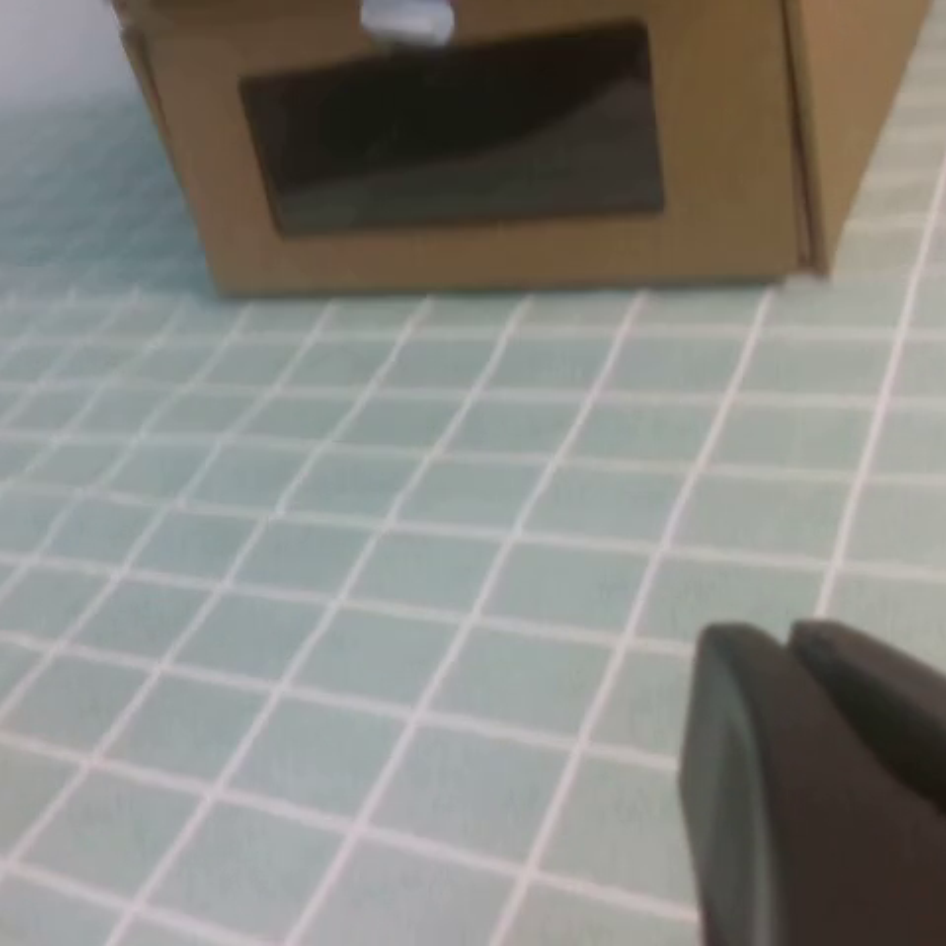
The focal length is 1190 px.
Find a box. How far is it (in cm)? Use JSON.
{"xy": [611, 141], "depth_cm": 43.7}
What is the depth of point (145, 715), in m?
0.37
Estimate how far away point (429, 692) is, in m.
0.34
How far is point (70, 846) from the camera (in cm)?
33.9
